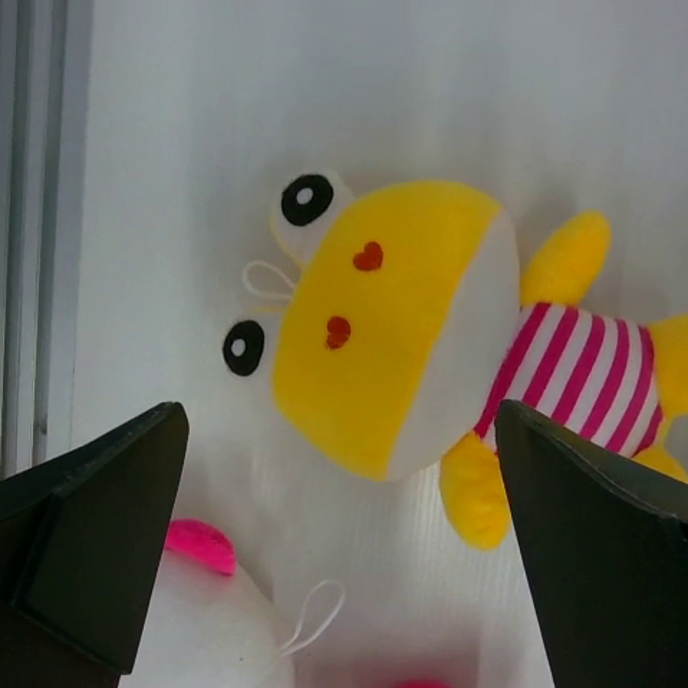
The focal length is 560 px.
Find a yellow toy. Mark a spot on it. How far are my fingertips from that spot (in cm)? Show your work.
Where the fingertips would meet: pixel (338, 416), depth ≈ 14.9 cm
Yellow toy: pixel (415, 328), depth ≈ 19.6 cm
Ahead = object depth - fingertip depth = 19.6 - 14.9 = 4.7 cm
Right of the fingertips ≈ 2.7 cm
Down from the fingertips ≈ -2.5 cm
Straight-line distance = sqrt(ahead^2 + right^2 + down^2) = sqrt(4.7^2 + 2.7^2 + (-2.5)^2) = 6.0 cm
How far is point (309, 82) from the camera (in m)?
0.269
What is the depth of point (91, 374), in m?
0.295
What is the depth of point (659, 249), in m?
0.263
